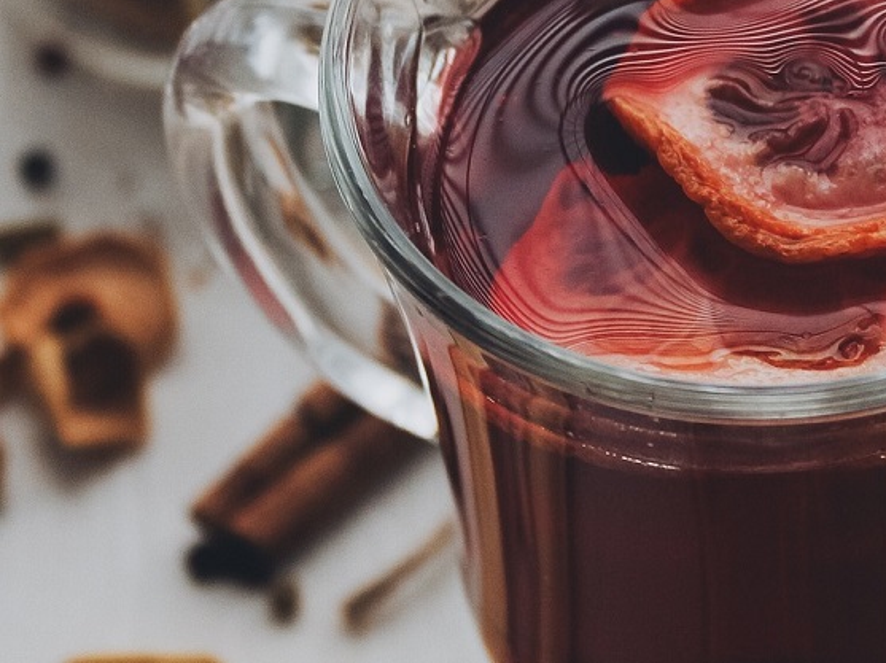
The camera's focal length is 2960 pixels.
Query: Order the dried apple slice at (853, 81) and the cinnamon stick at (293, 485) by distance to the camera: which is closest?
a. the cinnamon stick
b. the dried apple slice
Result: b
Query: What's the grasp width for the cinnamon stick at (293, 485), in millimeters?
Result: 14 mm
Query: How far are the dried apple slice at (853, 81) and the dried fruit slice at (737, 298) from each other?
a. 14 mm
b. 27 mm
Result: b
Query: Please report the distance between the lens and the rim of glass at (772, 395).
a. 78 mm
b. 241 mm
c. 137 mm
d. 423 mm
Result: b
